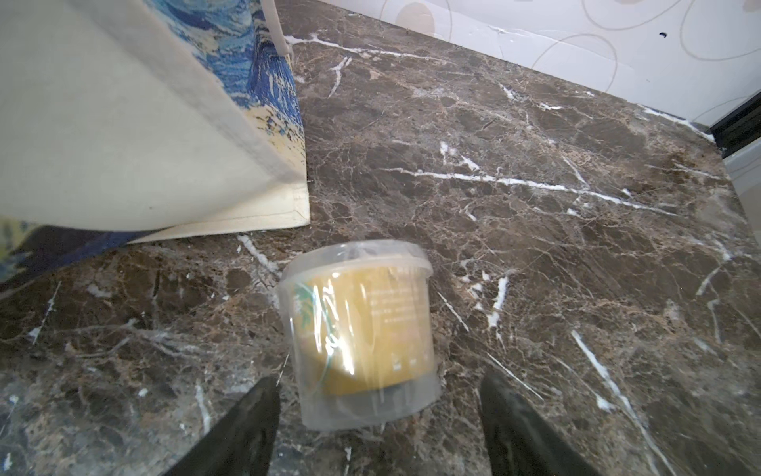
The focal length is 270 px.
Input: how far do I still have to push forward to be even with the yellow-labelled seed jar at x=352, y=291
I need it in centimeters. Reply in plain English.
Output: Looks like 2.4 cm.
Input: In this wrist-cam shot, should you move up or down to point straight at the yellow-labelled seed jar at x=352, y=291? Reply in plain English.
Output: Should be up.
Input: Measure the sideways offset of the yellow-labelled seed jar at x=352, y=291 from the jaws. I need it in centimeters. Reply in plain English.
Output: 1.1 cm left, roughly.
